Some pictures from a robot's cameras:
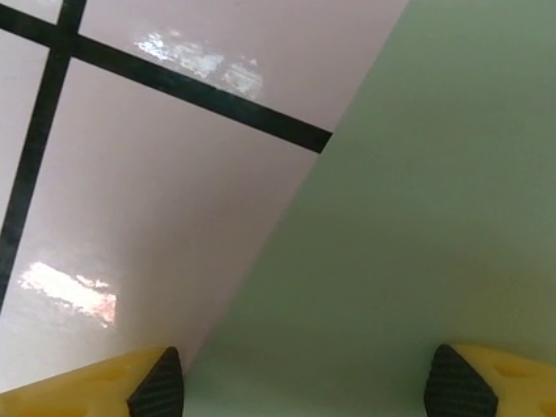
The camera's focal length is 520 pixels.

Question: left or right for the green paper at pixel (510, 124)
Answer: right

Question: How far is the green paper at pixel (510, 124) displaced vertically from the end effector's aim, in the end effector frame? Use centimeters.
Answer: up: 4.3 centimetres

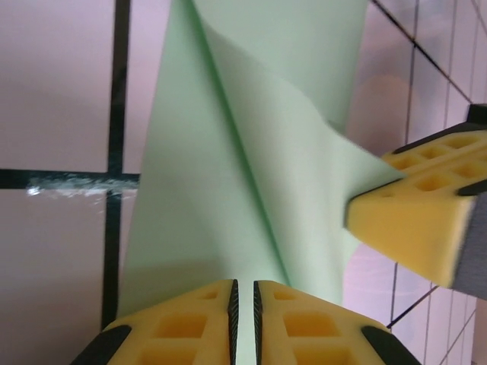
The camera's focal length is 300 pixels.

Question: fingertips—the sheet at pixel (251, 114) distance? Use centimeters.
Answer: 5.6 centimetres

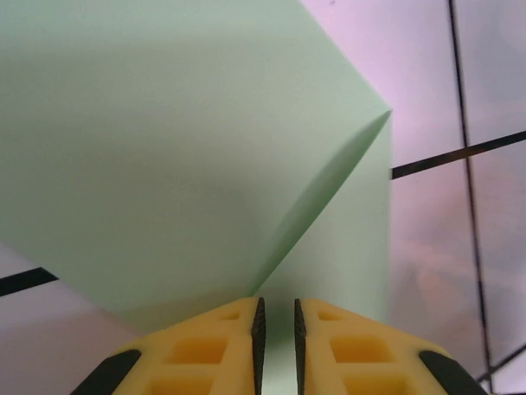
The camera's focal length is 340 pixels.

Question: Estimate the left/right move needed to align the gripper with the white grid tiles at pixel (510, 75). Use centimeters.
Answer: right: 10.0 centimetres

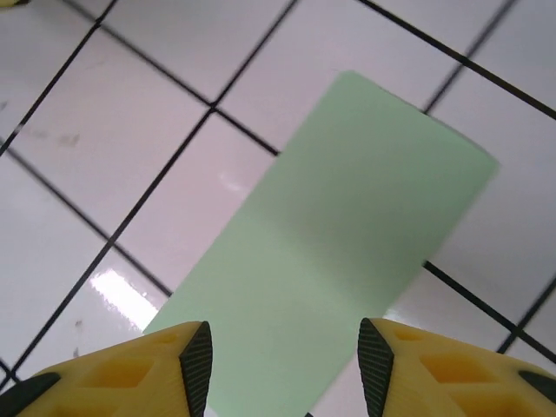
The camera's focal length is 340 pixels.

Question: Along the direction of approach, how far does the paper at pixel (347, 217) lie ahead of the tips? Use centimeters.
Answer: 9.6 centimetres

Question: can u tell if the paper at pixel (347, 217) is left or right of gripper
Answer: right

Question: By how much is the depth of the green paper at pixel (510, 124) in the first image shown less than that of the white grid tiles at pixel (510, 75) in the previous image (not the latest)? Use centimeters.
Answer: 6.5 centimetres

